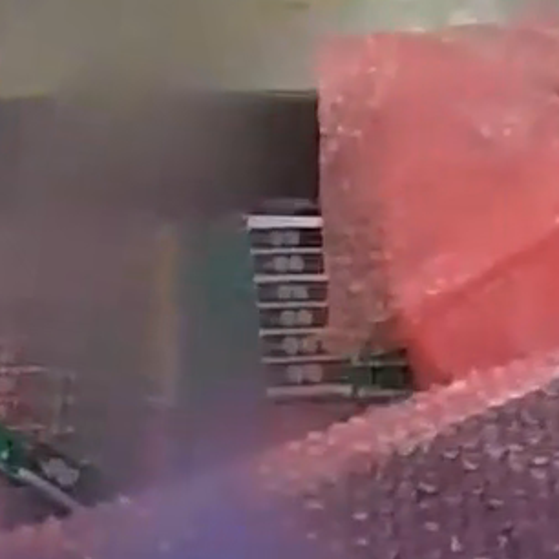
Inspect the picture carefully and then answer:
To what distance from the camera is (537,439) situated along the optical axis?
54.3 centimetres

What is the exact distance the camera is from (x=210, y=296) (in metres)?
0.888

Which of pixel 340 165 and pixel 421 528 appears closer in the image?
pixel 421 528

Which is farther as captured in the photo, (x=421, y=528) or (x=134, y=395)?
(x=134, y=395)

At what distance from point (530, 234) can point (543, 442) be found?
228 mm

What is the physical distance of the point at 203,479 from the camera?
0.525 m

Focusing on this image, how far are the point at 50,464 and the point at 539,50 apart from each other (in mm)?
474

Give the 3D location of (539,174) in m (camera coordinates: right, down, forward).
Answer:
(0.175, -0.071, 0.780)

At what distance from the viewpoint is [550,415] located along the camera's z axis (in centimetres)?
55.4

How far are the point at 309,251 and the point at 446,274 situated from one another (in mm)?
158

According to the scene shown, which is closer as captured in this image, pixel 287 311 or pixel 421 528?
pixel 421 528

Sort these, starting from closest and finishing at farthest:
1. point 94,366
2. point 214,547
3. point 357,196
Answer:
point 214,547
point 357,196
point 94,366

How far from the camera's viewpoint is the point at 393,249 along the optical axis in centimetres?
75.6

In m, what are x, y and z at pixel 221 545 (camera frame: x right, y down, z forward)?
(-0.024, 0.111, 0.493)

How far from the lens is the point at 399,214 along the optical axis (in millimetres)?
773

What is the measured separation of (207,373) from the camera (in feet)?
2.724

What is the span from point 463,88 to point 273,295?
21.8 centimetres

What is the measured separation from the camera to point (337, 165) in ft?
2.570

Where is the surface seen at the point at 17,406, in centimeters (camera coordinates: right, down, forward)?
(-18.0, 8.7, 80.0)

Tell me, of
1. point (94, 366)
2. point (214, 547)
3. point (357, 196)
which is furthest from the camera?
point (94, 366)

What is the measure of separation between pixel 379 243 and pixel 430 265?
2.07 inches

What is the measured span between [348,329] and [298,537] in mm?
311

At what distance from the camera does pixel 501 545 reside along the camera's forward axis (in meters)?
0.502
